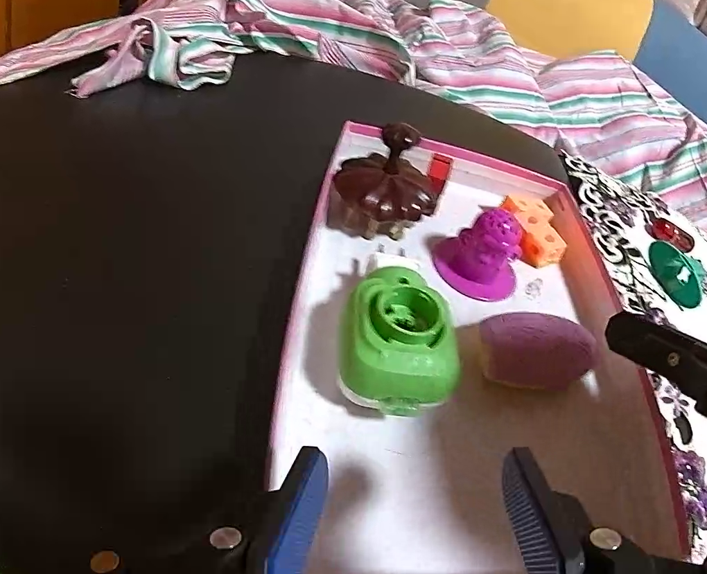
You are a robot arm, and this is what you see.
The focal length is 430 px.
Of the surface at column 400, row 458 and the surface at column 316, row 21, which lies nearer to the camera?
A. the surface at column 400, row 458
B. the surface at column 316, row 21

A

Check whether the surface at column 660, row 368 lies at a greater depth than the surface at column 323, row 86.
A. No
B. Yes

A

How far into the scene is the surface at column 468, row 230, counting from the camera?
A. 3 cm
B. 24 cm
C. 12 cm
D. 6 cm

B

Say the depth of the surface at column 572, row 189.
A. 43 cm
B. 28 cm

A

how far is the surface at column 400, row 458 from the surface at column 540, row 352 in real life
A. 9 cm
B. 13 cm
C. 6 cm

A

